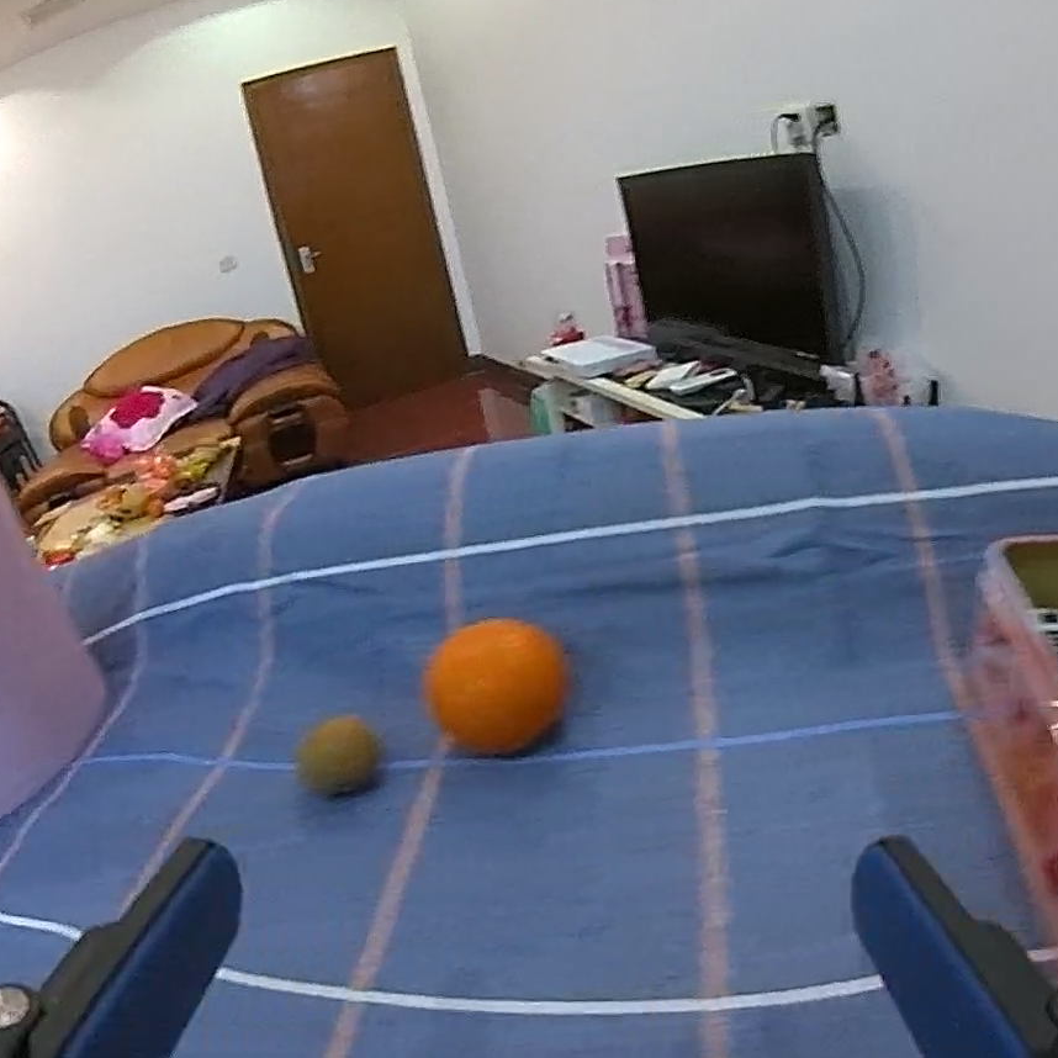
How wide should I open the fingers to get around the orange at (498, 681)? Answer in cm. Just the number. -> 4.6
